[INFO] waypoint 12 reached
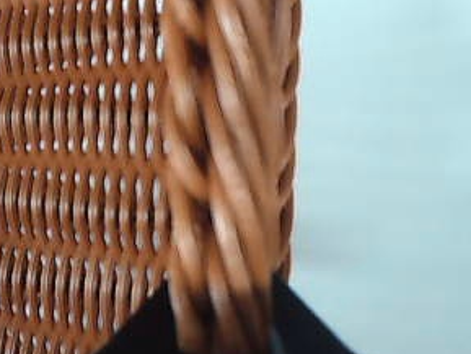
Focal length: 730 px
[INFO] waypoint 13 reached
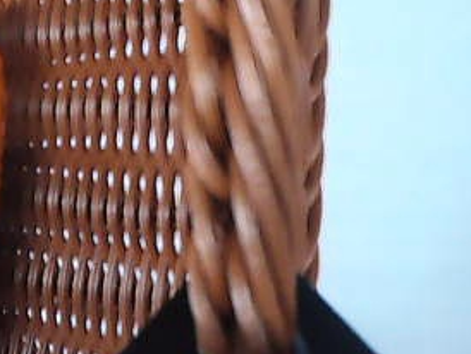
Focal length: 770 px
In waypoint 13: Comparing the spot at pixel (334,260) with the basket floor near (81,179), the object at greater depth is the spot at pixel (334,260).
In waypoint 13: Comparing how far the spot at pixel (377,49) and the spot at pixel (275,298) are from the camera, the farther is the spot at pixel (377,49).
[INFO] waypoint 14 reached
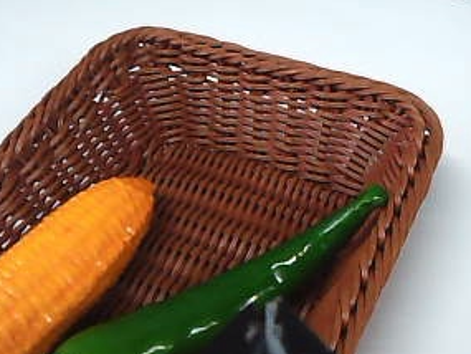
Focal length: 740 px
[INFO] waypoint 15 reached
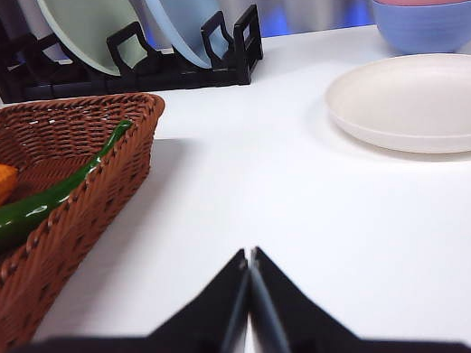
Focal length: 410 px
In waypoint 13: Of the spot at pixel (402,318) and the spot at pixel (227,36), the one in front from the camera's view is the spot at pixel (227,36).
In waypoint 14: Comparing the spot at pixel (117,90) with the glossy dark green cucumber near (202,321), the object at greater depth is the spot at pixel (117,90).
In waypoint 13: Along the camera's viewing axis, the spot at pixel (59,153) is 0.208 m out.
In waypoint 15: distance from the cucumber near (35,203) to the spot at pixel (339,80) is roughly 0.328 m
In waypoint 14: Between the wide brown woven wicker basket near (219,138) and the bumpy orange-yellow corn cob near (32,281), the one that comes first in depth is the bumpy orange-yellow corn cob.
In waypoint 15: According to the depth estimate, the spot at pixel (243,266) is 0.113 m from the camera.
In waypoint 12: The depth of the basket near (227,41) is 0.098 m.
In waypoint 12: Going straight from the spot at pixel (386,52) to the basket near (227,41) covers 0.210 m.
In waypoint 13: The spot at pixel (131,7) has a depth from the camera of 0.191 m.
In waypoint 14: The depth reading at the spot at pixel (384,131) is 0.367 m.
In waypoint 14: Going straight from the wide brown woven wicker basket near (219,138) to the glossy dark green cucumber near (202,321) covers 0.134 m.
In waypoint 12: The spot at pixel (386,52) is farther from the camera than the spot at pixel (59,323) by 0.087 m.
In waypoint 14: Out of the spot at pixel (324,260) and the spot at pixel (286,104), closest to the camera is the spot at pixel (324,260).
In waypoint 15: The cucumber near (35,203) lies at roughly 0.313 m from the camera.
